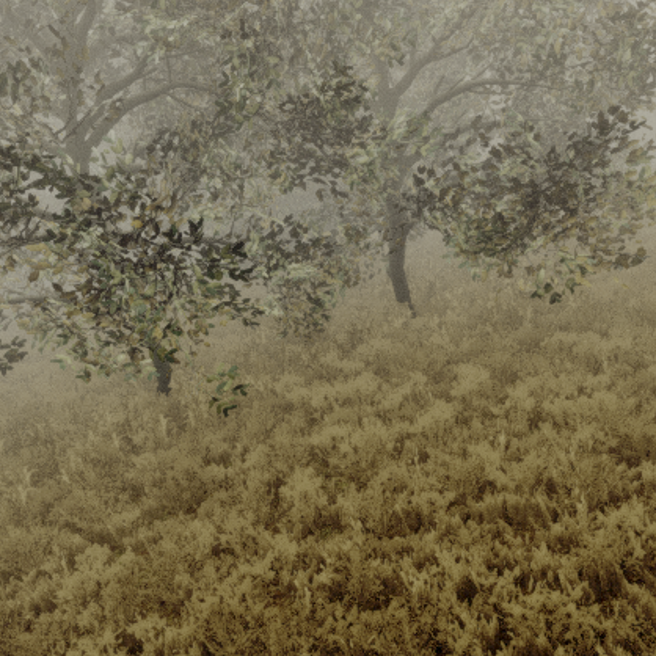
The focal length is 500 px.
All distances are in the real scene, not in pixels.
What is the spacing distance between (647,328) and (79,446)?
9710mm

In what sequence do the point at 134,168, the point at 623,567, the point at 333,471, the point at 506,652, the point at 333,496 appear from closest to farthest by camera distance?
the point at 506,652
the point at 623,567
the point at 333,496
the point at 333,471
the point at 134,168

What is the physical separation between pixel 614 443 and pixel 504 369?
2.70 meters

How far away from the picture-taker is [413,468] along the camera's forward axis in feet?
20.2

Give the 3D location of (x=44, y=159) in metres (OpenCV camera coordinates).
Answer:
(-3.00, -1.78, 5.61)

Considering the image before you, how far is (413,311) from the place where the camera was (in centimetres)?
1223

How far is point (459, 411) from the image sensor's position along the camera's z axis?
25.3 feet

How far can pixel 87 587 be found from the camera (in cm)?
525

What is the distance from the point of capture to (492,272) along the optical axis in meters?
14.7

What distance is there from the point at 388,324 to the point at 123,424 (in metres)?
5.61

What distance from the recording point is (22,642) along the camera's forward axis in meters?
4.20

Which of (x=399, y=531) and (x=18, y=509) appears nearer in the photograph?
(x=399, y=531)

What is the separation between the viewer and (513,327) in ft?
34.4

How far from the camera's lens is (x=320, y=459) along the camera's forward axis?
7.29 meters

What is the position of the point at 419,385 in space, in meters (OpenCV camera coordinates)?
(1.53, 0.96, 8.19)

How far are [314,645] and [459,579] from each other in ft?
4.31

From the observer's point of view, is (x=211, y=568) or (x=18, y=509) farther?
(x=18, y=509)

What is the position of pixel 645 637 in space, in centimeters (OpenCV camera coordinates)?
(219, 214, 325)

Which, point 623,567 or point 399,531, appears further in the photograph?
point 399,531

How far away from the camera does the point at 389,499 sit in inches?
213

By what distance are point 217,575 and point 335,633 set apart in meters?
1.48

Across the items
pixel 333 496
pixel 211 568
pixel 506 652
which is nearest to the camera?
pixel 506 652

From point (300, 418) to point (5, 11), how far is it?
25.4 ft
